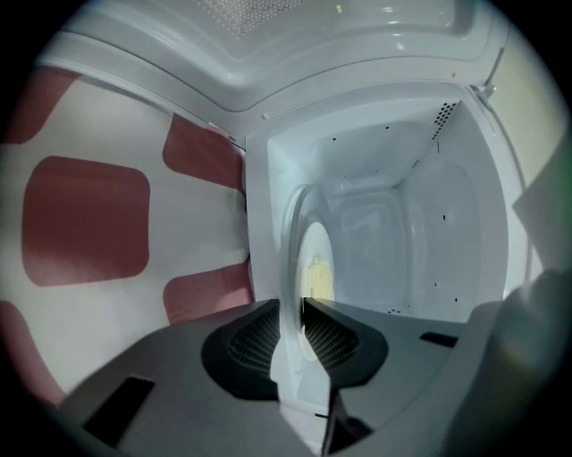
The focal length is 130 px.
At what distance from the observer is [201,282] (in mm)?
91

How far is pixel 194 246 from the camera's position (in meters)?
0.090

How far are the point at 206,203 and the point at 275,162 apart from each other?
72 millimetres

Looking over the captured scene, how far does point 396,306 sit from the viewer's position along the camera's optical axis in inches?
9.52

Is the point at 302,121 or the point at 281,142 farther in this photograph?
the point at 281,142

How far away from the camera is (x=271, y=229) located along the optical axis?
106 mm

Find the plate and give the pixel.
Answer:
[307,253]

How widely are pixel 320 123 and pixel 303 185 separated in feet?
0.271

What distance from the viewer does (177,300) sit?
2.85 inches

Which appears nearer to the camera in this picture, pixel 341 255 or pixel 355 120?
pixel 355 120

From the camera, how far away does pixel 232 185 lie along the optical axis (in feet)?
0.417

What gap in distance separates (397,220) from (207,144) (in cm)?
36.5

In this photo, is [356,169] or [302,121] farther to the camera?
[356,169]

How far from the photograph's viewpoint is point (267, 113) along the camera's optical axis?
3.38 inches

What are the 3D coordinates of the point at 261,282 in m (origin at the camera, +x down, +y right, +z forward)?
(0.043, -0.022, 0.109)

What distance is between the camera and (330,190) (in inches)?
11.29

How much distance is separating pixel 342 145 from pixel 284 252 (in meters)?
0.153

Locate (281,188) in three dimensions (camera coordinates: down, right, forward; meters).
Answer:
(-0.041, -0.005, 0.123)
